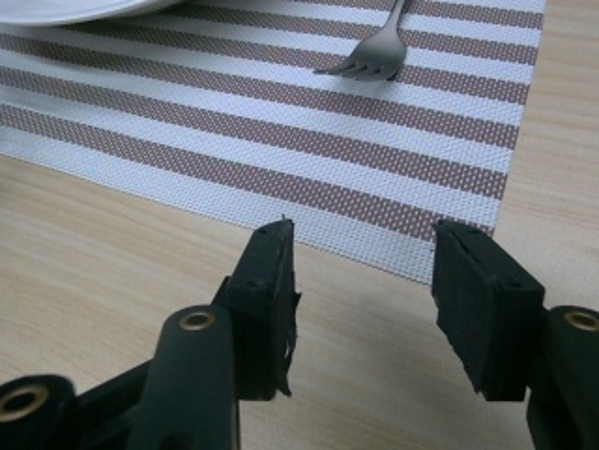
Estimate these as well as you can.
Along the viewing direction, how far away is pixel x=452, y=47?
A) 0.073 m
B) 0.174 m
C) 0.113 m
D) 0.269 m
B
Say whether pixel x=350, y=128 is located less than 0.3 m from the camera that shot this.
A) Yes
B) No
A
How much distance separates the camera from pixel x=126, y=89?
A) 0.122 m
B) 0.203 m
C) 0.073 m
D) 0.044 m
B
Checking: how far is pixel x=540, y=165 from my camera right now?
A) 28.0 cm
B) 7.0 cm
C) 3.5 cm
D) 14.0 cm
D
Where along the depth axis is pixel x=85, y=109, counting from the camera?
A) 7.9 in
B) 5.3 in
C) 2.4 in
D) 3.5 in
A
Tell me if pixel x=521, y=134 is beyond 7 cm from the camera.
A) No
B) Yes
B
